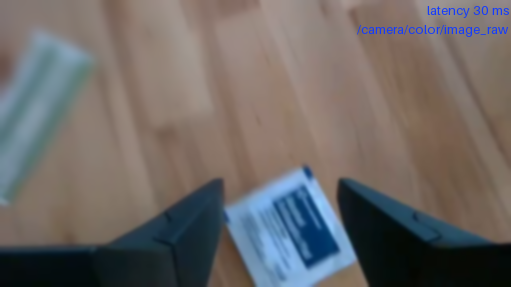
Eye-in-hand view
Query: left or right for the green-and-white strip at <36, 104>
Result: Going by the photo, left.
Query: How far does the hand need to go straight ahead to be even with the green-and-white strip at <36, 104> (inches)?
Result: Around 2 inches to go.
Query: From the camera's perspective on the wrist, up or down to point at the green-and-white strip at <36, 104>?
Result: Shift up, then it points at the green-and-white strip at <36, 104>.
